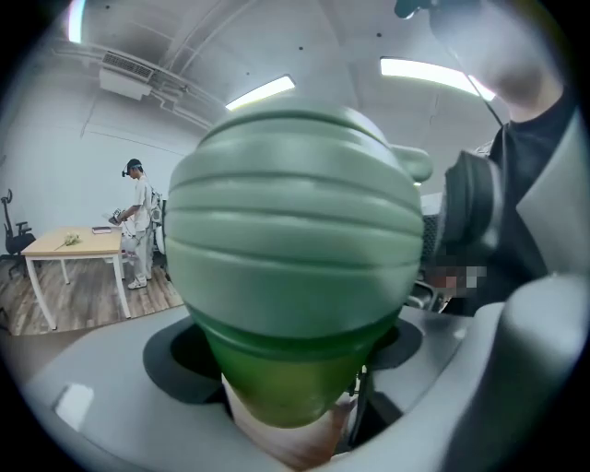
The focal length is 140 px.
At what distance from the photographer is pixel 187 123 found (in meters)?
2.026

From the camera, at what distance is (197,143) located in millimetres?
2390

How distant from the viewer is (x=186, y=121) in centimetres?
199.5

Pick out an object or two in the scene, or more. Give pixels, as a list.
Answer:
- travel cup (286, 382)
